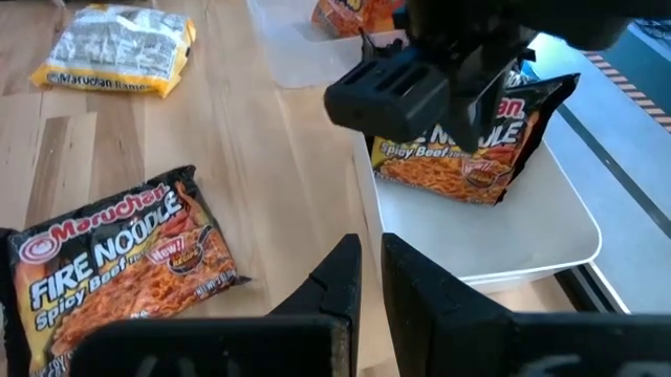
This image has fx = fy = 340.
what's the gap in depth from the packet seen at <453, 174> to the point at <113, 48>
My estimate is 6 cm.
Tell me if the point at <507, 88> is beyond 10 cm from the camera.
Yes
Find out if the point at <152, 184> is farther than 14 cm from the camera
Yes
distance from camera to the point at <529, 261>?
It's roughly 27 cm from the lens.
For the point at <218, 148> and the point at <294, 304>, whose distance to the camera is larger?
The point at <218, 148> is deeper.
What's the range from the camera to the point at <525, 217>?
Around 28 cm.
